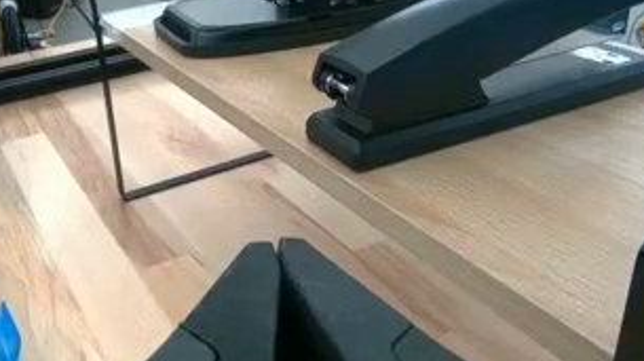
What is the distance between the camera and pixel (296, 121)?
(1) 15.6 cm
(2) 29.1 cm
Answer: (2) 29.1 cm
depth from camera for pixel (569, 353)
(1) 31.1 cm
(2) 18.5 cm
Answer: (2) 18.5 cm
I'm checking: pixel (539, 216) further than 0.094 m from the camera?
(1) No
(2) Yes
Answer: (2) Yes
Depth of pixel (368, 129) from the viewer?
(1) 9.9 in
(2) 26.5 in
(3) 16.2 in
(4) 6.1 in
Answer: (1) 9.9 in
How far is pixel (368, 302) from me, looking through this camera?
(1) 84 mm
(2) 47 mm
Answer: (1) 84 mm
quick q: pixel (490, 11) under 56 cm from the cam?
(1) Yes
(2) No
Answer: (1) Yes
